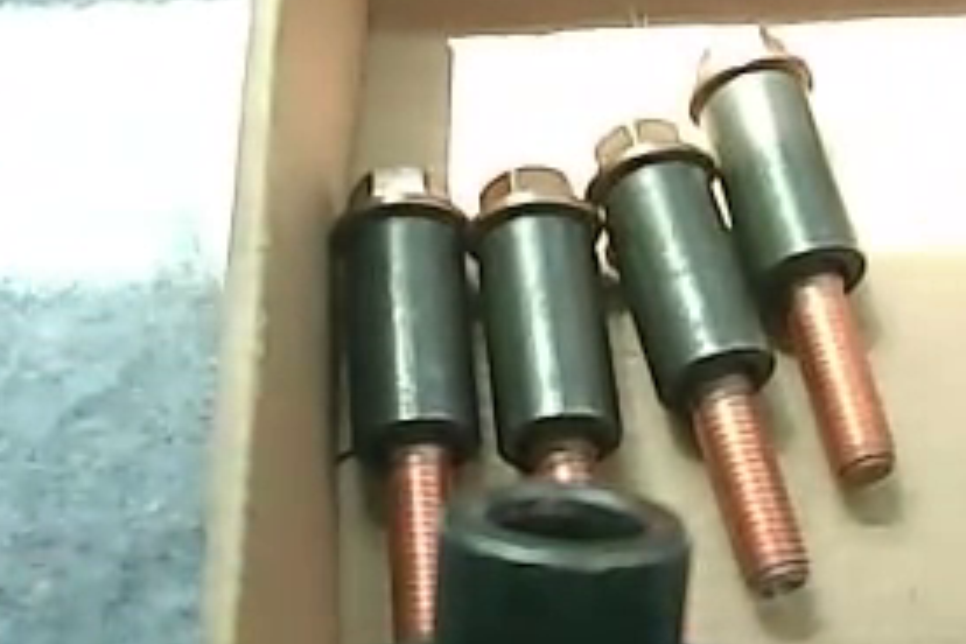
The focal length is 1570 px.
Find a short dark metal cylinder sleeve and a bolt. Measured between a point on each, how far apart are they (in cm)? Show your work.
Short dark metal cylinder sleeve: pixel (673, 253), depth: about 23.0 cm
Bolt: pixel (789, 225), depth: about 23.3 cm
Gap across the image: about 1.8 cm
Depth gap = 23.3 - 23.0 = 0.3 cm
Straight-line distance = sqrt(gap across the image^2 + depth gap^2) = sqrt(1.8^2 + 0.3^2) = 1.8 cm
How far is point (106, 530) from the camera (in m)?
0.224
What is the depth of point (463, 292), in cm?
23.2
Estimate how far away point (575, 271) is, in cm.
22.9
